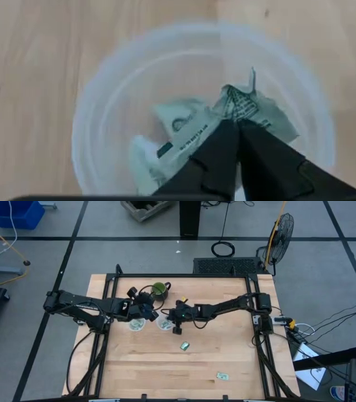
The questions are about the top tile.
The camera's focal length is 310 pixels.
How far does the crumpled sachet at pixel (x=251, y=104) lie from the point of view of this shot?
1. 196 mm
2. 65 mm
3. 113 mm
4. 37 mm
3
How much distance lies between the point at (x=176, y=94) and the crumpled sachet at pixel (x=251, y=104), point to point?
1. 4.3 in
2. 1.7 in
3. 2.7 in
3
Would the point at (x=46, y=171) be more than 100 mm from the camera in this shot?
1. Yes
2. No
1
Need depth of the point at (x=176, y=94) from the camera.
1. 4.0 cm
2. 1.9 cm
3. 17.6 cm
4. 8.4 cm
3
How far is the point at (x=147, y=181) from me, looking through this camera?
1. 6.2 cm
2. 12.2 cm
2
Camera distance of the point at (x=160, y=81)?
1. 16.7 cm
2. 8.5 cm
1
